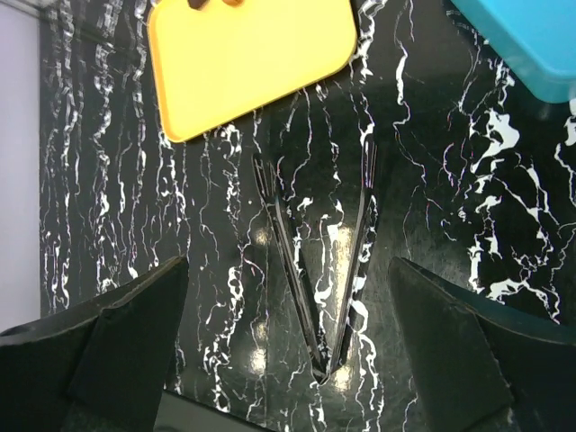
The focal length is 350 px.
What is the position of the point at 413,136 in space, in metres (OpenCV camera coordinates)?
(0.122, -0.084, 0.352)

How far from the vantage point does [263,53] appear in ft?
1.45

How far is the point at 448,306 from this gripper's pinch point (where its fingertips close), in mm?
71

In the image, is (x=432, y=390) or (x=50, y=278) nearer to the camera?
(x=432, y=390)

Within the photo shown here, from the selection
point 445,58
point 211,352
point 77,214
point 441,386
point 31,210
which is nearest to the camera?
point 441,386

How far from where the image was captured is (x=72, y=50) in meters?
0.67

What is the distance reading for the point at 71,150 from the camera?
0.68 metres

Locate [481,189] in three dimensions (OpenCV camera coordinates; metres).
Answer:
(0.174, -0.028, 0.322)

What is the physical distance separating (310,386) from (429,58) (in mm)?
381

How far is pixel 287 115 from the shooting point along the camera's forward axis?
42.7cm

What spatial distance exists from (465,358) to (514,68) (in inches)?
12.12

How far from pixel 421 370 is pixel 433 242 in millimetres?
250

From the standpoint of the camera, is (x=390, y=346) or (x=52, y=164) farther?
(x=52, y=164)

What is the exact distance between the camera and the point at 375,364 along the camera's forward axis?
0.38 m

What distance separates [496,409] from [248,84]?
0.45 meters

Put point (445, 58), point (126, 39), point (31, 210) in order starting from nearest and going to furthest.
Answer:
1. point (445, 58)
2. point (126, 39)
3. point (31, 210)

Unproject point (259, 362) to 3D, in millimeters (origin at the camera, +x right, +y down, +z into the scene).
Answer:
(-41, 184, 453)

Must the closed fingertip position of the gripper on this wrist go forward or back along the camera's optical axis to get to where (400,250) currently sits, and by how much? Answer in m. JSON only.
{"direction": "forward", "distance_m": 0.211}

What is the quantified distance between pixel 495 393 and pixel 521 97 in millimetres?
316

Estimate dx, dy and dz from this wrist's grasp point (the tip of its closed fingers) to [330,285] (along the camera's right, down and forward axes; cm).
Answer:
(4.6, 5.5, 25.1)

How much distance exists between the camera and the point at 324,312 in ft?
1.33

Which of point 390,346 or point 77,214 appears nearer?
point 390,346

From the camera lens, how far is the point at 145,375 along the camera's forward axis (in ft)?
0.35

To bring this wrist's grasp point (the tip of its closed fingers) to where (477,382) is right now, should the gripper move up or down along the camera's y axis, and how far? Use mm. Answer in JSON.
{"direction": "down", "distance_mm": 18}

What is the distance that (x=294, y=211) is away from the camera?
1.390 ft

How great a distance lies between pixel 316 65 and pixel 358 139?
10.2 cm

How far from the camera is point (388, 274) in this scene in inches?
14.45
